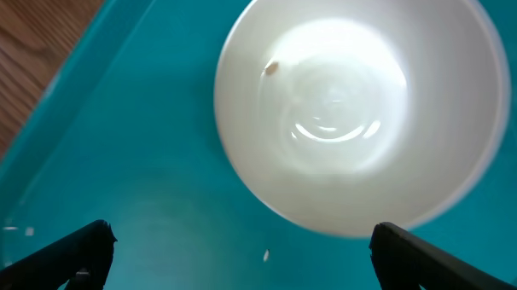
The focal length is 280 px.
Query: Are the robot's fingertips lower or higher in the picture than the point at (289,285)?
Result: Higher.
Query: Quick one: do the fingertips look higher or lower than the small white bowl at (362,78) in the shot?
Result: Lower.
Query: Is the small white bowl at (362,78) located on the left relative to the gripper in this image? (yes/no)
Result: No.
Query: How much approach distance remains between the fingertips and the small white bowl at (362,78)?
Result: Around 8.6 cm.
